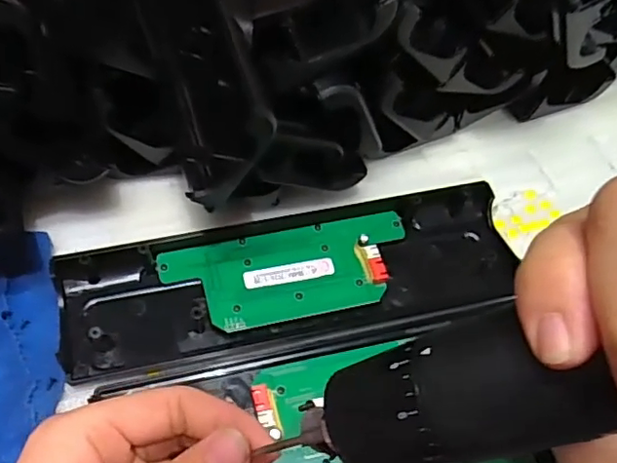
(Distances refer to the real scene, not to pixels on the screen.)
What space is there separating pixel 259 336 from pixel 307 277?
41 mm

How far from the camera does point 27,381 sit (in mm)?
263

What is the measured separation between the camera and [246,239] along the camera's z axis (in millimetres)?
318

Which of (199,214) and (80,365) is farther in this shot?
(199,214)

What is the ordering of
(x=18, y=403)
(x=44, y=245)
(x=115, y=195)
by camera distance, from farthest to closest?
(x=115, y=195), (x=44, y=245), (x=18, y=403)

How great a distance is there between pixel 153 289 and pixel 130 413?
4.60 inches

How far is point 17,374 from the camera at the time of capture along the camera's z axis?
26.4 cm

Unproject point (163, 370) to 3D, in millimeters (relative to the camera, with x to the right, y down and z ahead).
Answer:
(-76, 72, 281)

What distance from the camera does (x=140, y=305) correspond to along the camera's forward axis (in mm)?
293

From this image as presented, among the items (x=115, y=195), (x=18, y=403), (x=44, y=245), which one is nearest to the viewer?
(x=18, y=403)

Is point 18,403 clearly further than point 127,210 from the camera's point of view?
No

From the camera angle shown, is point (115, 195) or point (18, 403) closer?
point (18, 403)

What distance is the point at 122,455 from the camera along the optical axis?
186 mm

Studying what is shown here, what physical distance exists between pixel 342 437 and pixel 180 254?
0.18m

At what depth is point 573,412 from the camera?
0.390ft

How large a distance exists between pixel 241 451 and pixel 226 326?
0.11 m

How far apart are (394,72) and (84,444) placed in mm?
234

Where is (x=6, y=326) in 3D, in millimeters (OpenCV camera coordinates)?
(-154, 48, 274)

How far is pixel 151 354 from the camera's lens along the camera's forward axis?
28.3 centimetres

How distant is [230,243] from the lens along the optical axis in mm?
315

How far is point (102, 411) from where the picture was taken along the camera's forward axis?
0.599 ft

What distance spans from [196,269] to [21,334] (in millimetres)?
96

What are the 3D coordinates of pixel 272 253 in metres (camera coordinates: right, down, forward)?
(-0.021, 0.014, 0.314)
